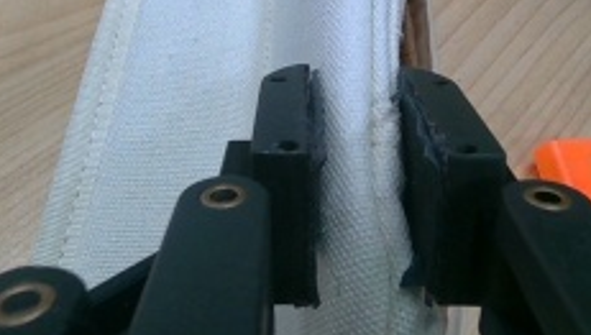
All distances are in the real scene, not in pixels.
range the spot at (474, 280) to the spot at (34, 95) - 154 millimetres.
range the spot at (42, 126) to the spot at (267, 47) - 76 millimetres.
range the spot at (57, 208) to the spot at (6, 144) - 29 millimetres.
the spot at (34, 95) camera range - 183 millimetres.
the spot at (193, 249) distance from viewpoint - 67 millimetres.
depth of the spot at (57, 208) - 166 millimetres.
the spot at (6, 144) depth from viewpoint - 175 millimetres.
the spot at (474, 280) distance to camera - 85 millimetres.
